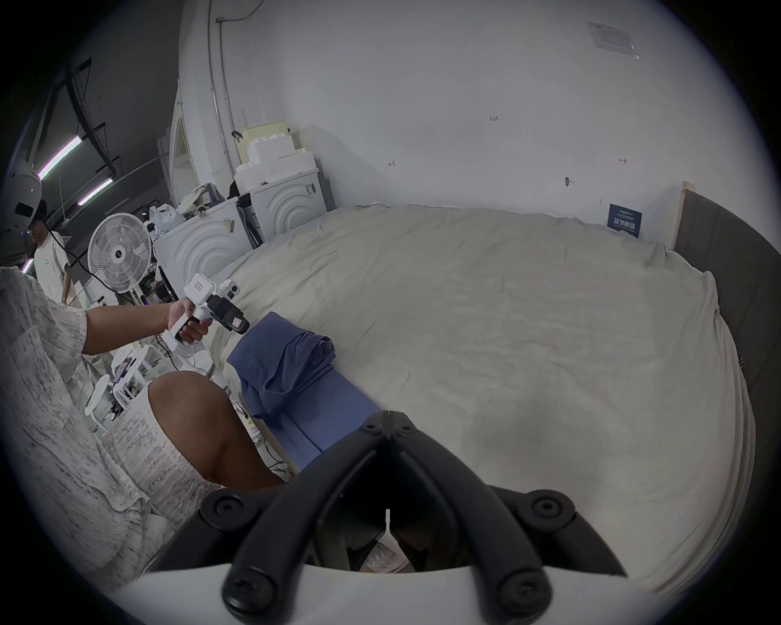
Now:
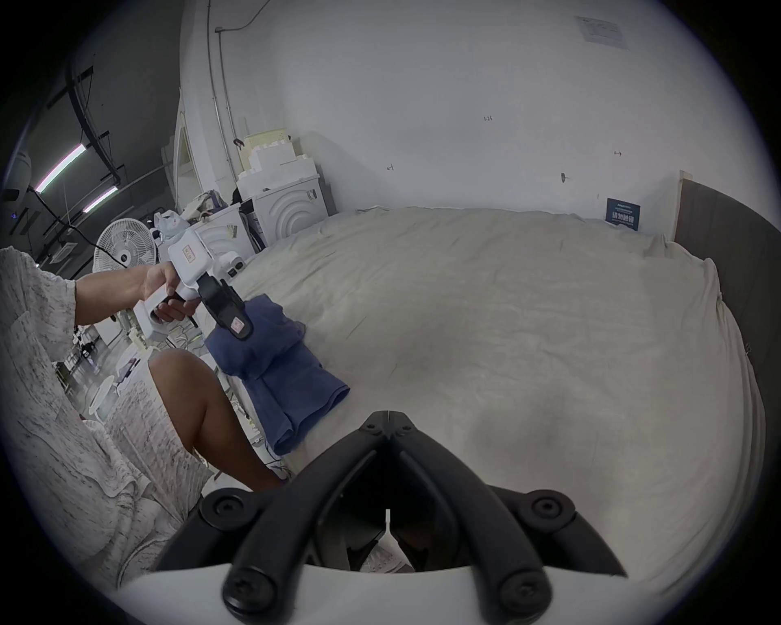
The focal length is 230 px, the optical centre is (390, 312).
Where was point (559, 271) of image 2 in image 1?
[564, 279]
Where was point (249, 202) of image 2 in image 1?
[247, 195]
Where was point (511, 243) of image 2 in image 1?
[516, 248]
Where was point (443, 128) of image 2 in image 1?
[447, 126]
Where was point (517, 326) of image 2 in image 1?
[526, 336]
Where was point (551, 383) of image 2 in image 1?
[558, 394]
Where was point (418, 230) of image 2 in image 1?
[421, 230]
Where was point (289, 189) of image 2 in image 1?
[288, 183]
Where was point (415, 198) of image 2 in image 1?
[416, 196]
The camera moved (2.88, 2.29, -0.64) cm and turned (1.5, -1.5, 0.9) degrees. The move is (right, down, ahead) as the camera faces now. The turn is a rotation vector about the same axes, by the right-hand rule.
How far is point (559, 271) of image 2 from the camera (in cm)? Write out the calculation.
Match in image 1: (564, 279)
Lens distortion: too large to triangulate
Depth by eye ≈ 43.2 cm
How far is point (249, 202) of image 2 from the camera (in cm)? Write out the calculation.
Match in image 1: (247, 195)
Lens distortion: too large to triangulate
Depth by eye ≈ 119.3 cm
